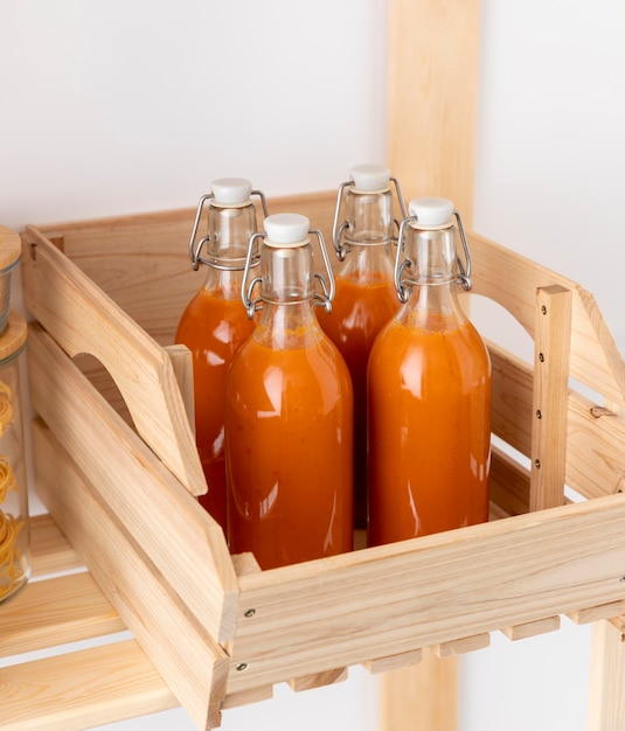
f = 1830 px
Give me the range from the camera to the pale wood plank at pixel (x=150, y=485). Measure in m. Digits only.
1.20
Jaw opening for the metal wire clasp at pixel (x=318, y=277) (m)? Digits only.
0.06
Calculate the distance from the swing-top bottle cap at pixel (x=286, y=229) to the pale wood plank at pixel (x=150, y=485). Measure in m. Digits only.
0.19
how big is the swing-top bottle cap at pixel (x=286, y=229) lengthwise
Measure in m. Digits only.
0.03
